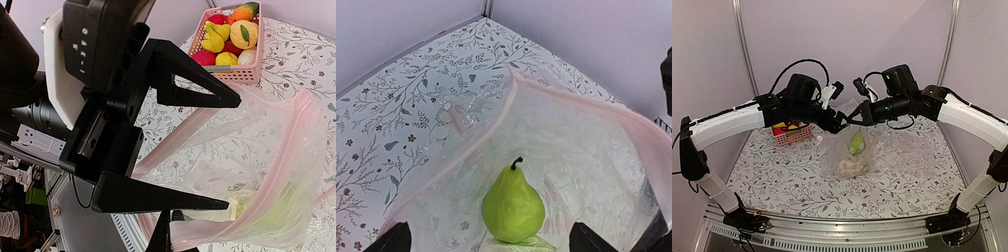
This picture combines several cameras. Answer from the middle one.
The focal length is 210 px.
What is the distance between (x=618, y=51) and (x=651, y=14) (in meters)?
0.16

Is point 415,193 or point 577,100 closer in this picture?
point 415,193

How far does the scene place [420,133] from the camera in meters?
0.41

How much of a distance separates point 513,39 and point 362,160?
0.56m

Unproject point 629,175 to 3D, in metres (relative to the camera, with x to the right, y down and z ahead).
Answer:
(0.298, 0.114, 0.435)

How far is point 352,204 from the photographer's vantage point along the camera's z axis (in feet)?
0.98

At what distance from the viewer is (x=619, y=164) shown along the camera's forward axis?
44.6 cm

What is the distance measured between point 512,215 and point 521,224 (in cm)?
1.6

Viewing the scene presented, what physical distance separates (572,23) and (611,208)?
0.53 m

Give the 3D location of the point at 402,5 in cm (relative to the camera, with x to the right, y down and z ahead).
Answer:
(-25.7, -31.7, 44.7)

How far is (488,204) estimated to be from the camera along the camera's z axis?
0.22 m

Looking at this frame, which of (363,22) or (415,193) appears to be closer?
(415,193)

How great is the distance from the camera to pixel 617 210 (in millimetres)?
387

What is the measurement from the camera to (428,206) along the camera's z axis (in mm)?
333

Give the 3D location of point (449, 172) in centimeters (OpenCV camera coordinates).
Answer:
(-9.9, 8.6, 37.4)

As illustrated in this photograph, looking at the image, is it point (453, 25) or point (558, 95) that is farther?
point (453, 25)

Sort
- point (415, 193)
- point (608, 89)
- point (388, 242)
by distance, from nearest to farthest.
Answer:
point (388, 242)
point (415, 193)
point (608, 89)

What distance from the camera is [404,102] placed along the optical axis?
442 mm

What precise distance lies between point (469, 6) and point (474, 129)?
0.49 metres

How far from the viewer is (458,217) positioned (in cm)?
32.9

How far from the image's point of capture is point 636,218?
0.38 meters

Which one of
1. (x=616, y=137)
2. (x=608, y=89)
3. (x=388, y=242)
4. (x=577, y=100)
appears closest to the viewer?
(x=388, y=242)

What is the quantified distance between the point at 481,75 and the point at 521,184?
38.1 cm
